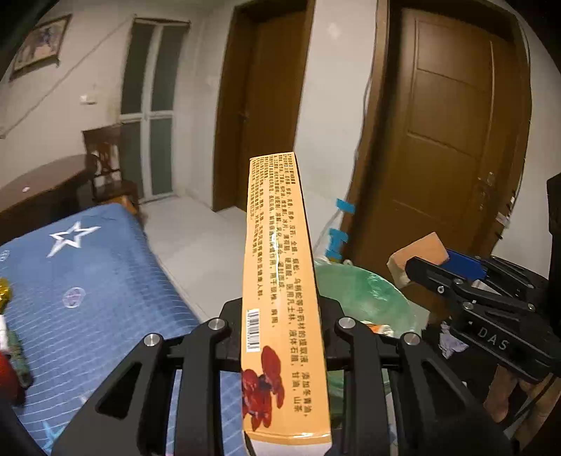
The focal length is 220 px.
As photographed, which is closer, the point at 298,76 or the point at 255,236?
the point at 255,236

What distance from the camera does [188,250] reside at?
1534 millimetres

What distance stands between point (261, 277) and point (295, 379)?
0.130ft

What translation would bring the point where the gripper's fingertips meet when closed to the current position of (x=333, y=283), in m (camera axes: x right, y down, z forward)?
(0.101, 0.066, 0.285)

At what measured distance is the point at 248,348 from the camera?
63 mm

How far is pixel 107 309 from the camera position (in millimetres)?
202

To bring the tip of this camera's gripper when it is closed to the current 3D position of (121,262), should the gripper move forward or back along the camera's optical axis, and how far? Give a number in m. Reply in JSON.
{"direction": "forward", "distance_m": 0.154}

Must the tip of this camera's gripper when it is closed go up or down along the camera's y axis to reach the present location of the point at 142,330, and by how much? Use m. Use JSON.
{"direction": "down", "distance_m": 0.079}

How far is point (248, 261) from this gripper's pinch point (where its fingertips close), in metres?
0.05

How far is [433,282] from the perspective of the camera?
0.419 feet

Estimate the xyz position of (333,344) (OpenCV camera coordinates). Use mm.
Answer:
(18, 40, 68)

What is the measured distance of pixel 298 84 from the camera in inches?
45.06

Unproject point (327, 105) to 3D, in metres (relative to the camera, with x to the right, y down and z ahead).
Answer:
(0.262, -0.749, 1.091)

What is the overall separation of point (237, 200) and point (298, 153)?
3.688 feet

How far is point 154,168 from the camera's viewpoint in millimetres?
2002

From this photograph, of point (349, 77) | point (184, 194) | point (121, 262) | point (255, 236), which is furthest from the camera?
point (184, 194)

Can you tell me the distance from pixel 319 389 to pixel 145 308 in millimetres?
257

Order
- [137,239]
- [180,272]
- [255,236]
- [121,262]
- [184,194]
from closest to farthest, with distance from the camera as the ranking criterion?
[255,236], [121,262], [137,239], [180,272], [184,194]

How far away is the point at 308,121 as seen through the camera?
3.951 feet

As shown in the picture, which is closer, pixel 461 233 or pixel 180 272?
pixel 461 233

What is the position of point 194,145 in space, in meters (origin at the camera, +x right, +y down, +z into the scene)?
(-0.954, -0.941, 2.059)

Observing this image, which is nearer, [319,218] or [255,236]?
[255,236]

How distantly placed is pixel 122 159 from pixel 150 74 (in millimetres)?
928

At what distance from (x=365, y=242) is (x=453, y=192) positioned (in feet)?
2.37

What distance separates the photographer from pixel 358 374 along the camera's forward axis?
50 mm

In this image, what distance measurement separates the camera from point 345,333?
7.0 cm

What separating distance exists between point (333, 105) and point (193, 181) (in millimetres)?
1793
